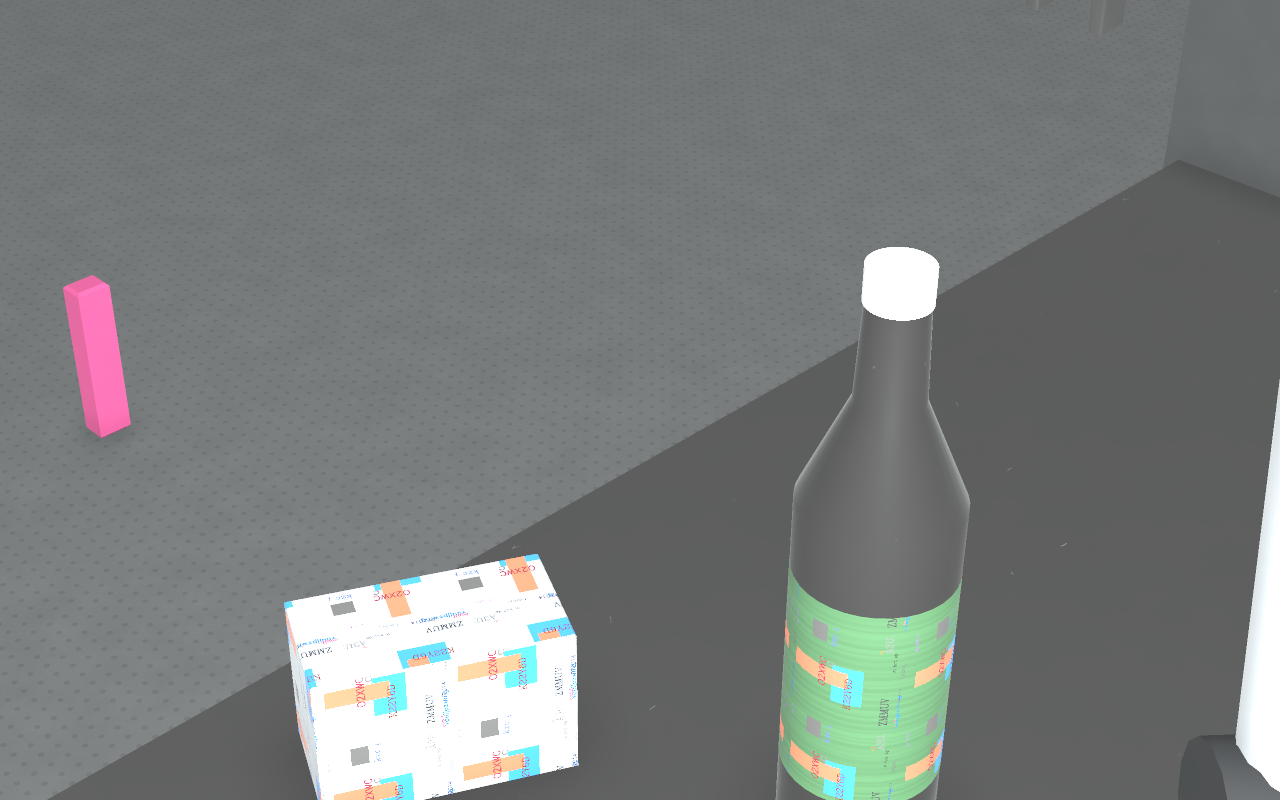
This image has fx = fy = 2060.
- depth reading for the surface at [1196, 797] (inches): 32.9
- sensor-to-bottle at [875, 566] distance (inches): 33.9
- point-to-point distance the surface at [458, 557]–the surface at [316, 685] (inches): 57.4
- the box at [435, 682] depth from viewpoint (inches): 37.7
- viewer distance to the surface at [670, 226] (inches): 121.0
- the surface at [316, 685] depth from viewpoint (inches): 36.9
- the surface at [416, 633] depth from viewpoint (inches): 38.2
